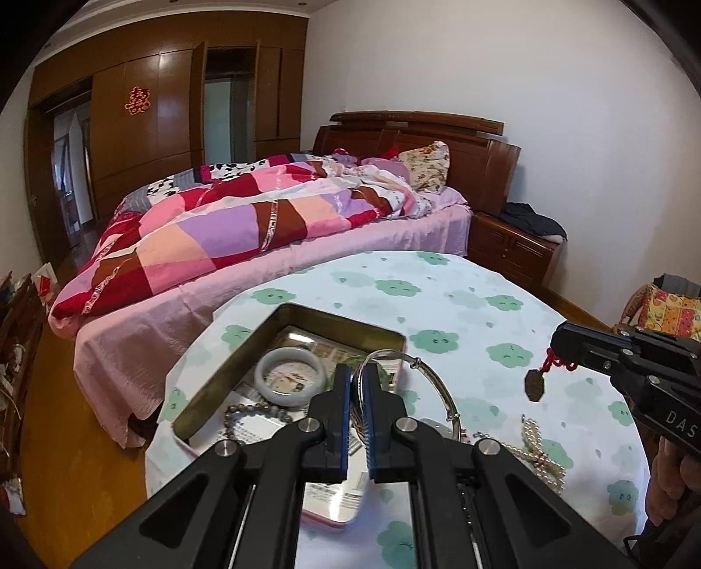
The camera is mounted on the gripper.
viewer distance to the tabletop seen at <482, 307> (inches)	15.3
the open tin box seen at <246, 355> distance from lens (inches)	9.8
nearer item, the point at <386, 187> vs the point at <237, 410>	point at <237, 410>
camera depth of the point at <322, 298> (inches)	15.2
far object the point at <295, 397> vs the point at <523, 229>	point at <523, 229>
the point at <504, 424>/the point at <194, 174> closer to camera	point at <504, 424>
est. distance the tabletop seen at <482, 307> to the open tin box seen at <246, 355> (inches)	13.4
